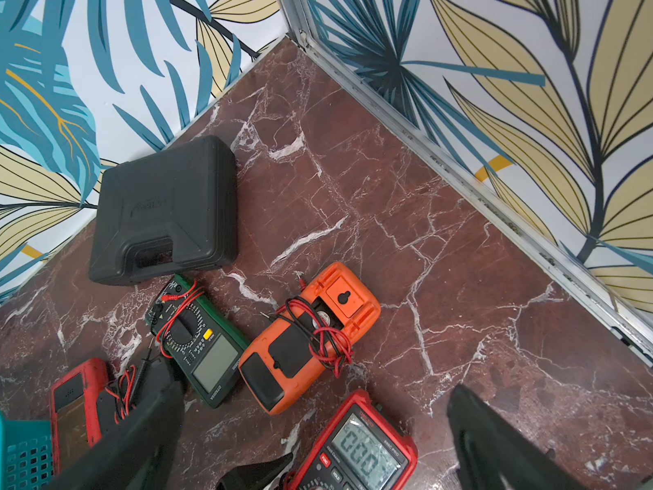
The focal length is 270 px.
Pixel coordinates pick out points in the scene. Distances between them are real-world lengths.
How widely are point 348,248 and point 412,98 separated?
0.227 meters

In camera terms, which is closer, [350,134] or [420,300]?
[420,300]

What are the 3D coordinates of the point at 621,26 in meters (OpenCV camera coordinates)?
(0.174, -0.120, 0.172)

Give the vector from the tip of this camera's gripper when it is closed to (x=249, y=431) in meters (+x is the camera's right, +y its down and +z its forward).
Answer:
(-0.096, 0.175, 0.258)

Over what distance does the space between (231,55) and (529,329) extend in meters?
0.611

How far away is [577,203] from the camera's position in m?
0.292

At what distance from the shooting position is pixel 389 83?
43.3cm

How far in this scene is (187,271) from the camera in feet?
1.424

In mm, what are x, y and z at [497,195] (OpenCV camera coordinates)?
(237, -65, 399)

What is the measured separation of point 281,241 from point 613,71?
350mm

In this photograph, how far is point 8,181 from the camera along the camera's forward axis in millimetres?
426

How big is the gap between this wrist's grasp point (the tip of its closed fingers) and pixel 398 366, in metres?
0.265

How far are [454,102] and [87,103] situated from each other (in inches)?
21.71

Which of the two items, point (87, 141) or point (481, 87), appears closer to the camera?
point (481, 87)

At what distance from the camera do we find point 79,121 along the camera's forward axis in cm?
43.1

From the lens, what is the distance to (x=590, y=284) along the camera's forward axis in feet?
1.136

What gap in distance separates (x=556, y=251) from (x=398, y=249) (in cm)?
19.4

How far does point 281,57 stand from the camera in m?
0.497

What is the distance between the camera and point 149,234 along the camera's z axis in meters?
0.390

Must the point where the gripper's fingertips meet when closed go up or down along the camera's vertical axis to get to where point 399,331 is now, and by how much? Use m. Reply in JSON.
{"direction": "down", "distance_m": 0.048}

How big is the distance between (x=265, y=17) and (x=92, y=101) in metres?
0.329

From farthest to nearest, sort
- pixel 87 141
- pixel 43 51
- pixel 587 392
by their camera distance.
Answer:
pixel 87 141 > pixel 43 51 > pixel 587 392

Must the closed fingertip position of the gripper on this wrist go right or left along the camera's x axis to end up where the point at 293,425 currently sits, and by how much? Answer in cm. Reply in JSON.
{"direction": "left", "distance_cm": 3.7}

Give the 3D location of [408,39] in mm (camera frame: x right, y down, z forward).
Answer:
(96, -227, 329)

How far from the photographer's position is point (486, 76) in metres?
0.274

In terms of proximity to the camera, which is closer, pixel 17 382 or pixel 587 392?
pixel 587 392

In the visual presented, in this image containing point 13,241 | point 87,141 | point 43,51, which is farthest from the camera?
point 13,241
